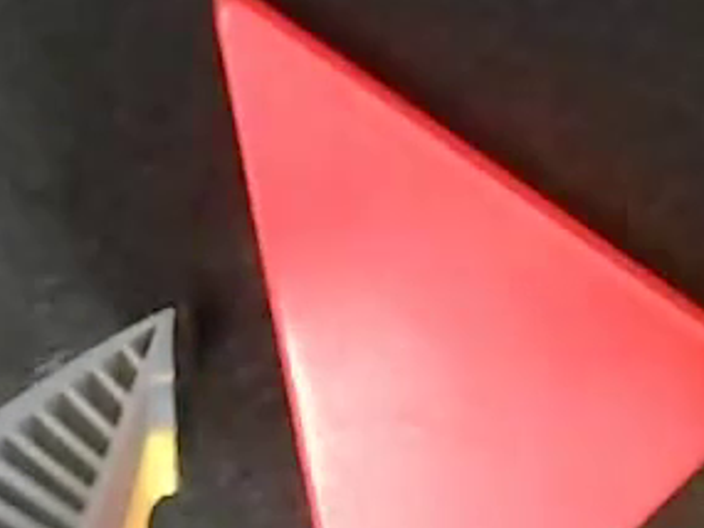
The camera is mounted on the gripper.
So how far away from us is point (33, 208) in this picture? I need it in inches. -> Roughly 4.3 in from the viewpoint.
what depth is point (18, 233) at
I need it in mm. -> That's 111 mm.
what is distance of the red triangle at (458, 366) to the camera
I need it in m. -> Depth: 0.114 m.
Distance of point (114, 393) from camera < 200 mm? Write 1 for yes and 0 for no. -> 1
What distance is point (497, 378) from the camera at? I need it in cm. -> Somewhere near 11.5 cm.
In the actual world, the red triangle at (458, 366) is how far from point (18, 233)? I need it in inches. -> Roughly 1.8 in in a straight line.
